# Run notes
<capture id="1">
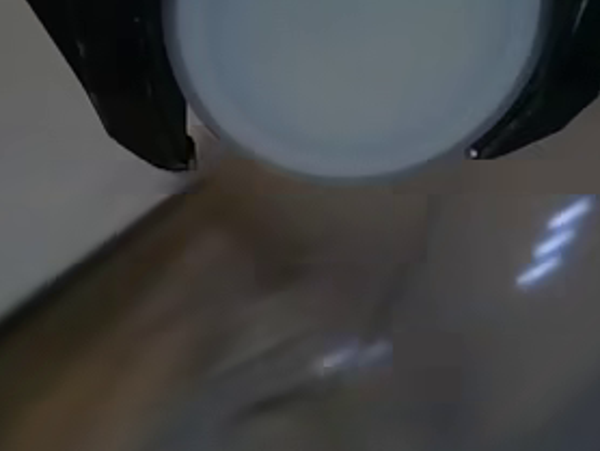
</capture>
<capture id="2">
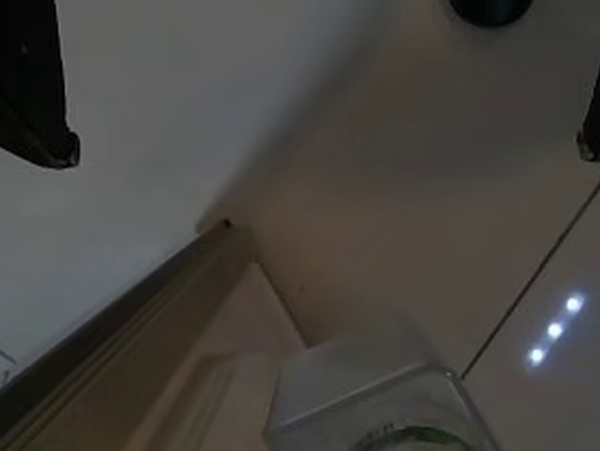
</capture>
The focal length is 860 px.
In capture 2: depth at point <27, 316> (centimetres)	75.6
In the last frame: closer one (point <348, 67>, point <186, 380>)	point <186, 380>
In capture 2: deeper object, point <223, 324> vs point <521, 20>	point <521, 20>
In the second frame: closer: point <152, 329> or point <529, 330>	point <152, 329>
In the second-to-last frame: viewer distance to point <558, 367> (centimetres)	80.2
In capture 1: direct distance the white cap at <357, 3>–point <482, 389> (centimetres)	76.8
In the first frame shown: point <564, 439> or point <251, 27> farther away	point <564, 439>
